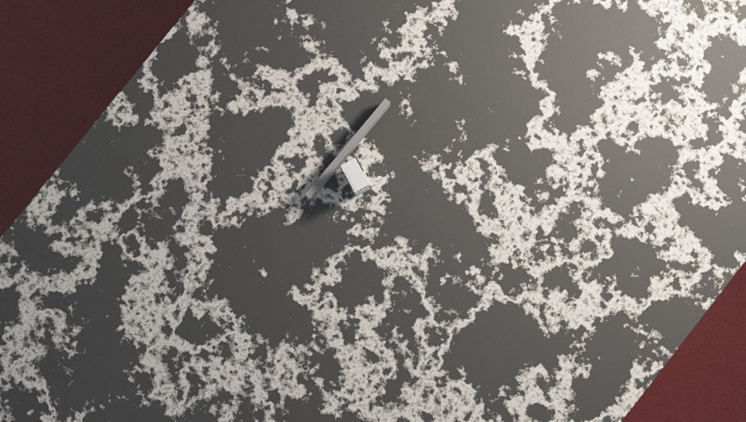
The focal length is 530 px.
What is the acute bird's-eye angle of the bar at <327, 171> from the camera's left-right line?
approximately 50°
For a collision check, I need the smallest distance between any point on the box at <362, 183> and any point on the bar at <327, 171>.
approximately 0.6 centimetres
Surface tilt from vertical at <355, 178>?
approximately 90°
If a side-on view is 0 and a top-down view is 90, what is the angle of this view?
approximately 88°
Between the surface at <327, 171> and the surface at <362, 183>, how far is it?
approximately 5.7 centimetres
